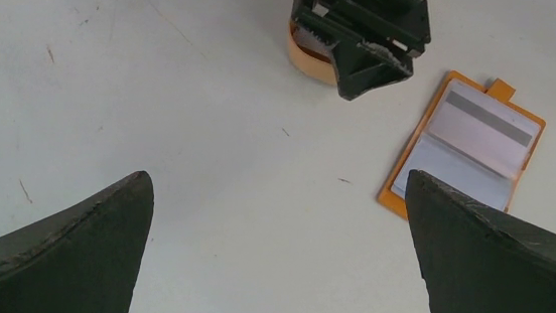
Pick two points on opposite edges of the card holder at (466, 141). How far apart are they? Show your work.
Real size ≈ 10.4 cm
Opposite edges: (412, 135), (514, 191)
Apparent size = √((514 - 412)² + (191 - 135)²) = 116 px
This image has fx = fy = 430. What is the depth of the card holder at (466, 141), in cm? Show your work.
Depth = focal length × real size / apparent size = 430 × 10.4 / 116 = 38.6 cm
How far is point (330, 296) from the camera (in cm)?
36.2
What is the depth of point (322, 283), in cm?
36.6
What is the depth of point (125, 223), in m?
0.12
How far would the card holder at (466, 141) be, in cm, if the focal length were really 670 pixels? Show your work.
Depth = focal length × real size / apparent size = 670 × 10.4 / 116 = 60.1 cm
